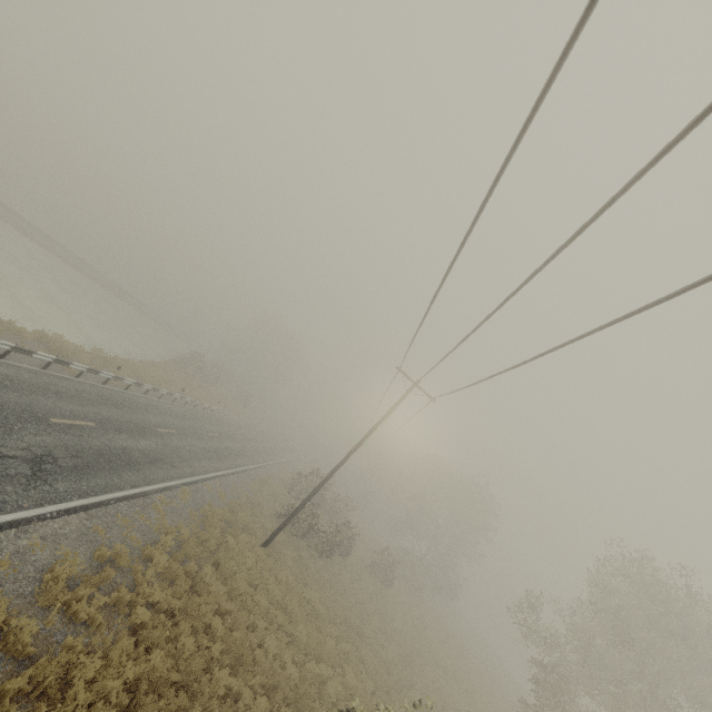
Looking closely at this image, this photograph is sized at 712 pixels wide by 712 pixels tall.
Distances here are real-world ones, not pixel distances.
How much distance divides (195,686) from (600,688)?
938 inches

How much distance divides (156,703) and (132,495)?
24.8 feet

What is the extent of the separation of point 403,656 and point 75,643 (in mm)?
20013

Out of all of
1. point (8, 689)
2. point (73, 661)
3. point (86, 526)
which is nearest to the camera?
point (8, 689)

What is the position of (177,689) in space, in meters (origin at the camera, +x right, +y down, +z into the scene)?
(-4.28, 7.99, 8.54)

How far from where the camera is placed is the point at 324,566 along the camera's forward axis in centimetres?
2292

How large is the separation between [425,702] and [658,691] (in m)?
10.4

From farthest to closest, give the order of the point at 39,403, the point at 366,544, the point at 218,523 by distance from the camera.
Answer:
the point at 366,544 → the point at 218,523 → the point at 39,403

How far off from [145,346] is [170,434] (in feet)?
77.7

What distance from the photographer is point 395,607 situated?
27984mm

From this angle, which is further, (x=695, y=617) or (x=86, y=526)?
(x=695, y=617)

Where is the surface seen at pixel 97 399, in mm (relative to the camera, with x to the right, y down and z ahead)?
(-12476, 2120, 17172)

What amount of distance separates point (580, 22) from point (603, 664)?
25.6 m

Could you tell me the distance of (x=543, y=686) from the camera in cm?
1906

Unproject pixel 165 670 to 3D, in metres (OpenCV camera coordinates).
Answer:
(-4.53, 7.46, 8.45)

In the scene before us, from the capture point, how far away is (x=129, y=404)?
19938 millimetres

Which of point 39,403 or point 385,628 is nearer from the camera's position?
point 39,403

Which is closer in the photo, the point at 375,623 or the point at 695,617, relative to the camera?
the point at 695,617

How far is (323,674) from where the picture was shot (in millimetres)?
12883
